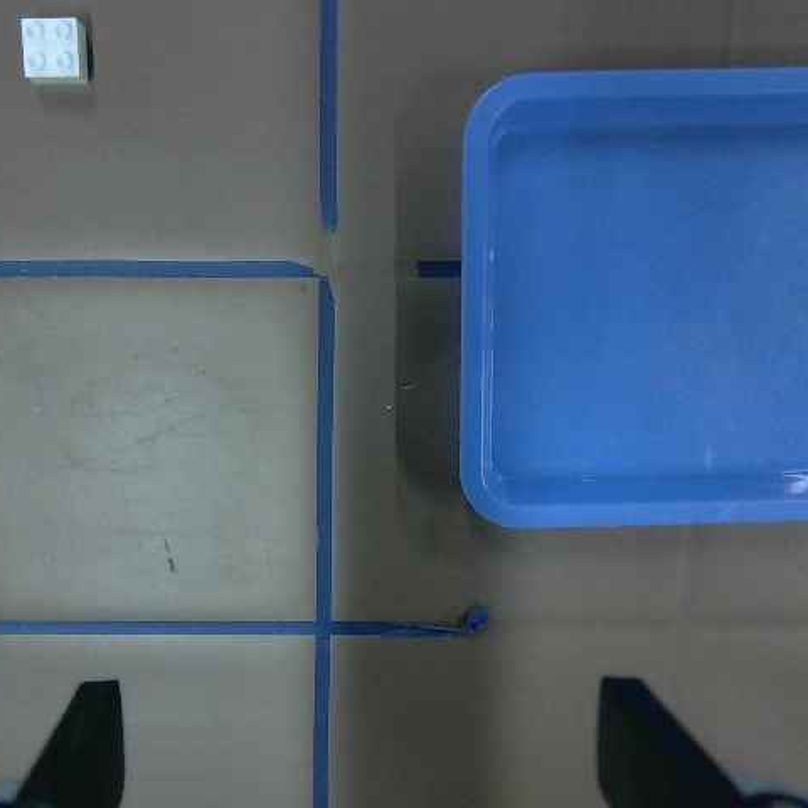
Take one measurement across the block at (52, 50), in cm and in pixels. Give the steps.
Real size ≈ 3.5 cm
Edges: (24, 52), (87, 49)
Size in the image = sqrt((87 - 24)^2 + (52 - 49)^2) = 63 px
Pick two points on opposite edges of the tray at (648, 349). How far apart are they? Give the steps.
Real size ≈ 26.5 cm
Edges: (649, 71), (649, 522)
Size in the image = 522 - 71 = 451 px
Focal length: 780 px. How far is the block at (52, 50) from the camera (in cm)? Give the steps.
Distance = focal length * real size / size in the image = 780 * 3.5 / 63 = 43.3 cm
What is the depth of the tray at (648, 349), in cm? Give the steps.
Distance = focal length * real size / size in the image = 780 * 26.5 / 451 = 45.8 cm
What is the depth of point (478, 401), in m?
0.47
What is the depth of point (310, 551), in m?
0.52
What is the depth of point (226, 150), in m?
0.48
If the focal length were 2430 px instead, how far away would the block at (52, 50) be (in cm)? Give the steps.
Distance = focal length * real size / size in the image = 2430 * 3.5 / 63 = 135.0 cm
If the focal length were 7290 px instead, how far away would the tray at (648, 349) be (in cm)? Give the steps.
Distance = focal length * real size / size in the image = 7290 * 26.5 / 451 = 428.3 cm
